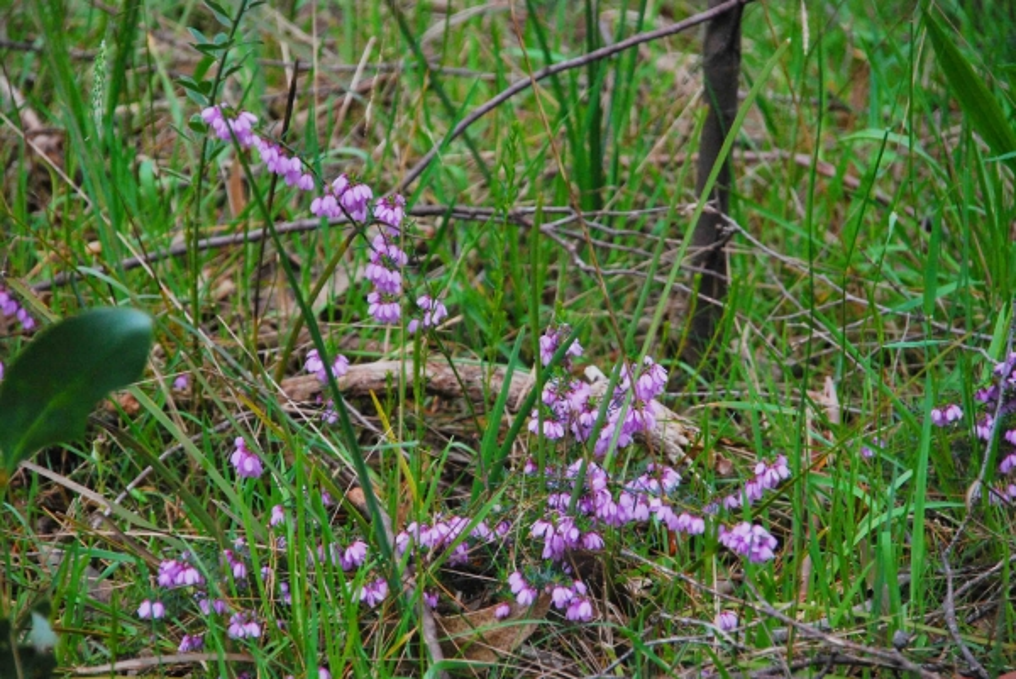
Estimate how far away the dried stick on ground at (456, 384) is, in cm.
480.3
